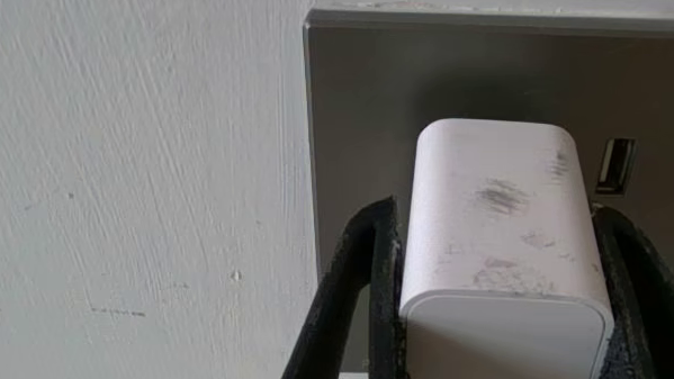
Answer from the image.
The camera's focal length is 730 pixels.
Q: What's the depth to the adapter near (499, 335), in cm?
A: 9.7 centimetres
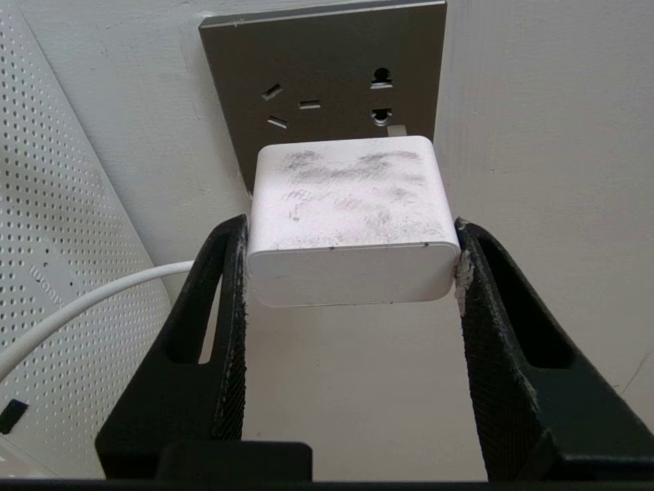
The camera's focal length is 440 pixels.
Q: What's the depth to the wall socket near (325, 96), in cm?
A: 17.5 centimetres
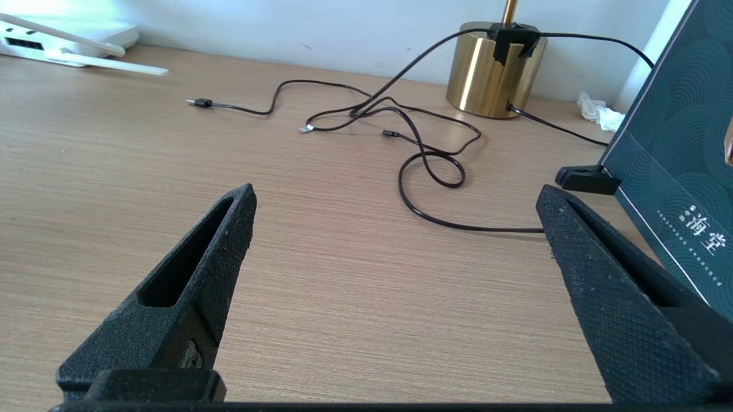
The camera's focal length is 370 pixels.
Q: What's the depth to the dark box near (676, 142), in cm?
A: 32.8 centimetres
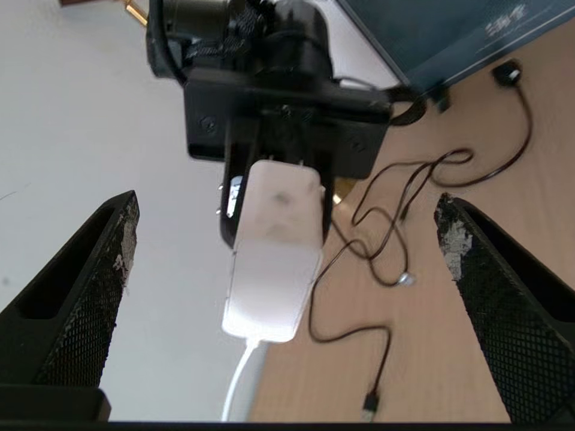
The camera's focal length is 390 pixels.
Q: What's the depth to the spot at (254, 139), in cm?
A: 18.0 centimetres
